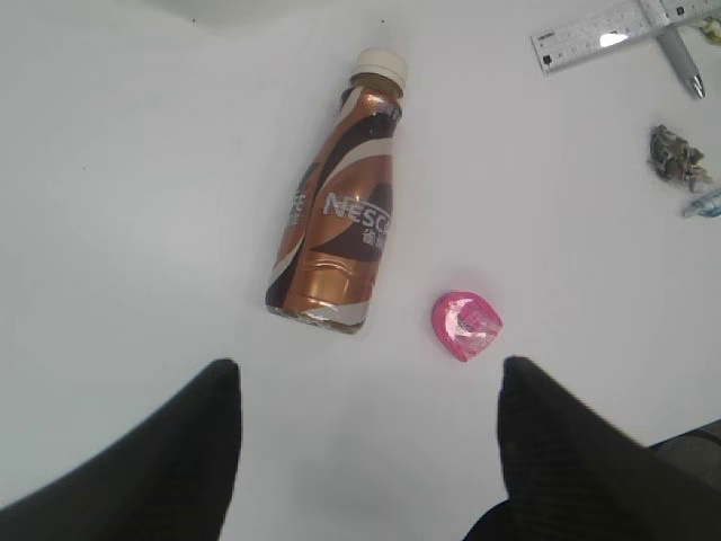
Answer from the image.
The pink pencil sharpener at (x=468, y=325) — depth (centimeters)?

Around 34.1cm

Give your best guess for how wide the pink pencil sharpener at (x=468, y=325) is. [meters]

Around 0.038m

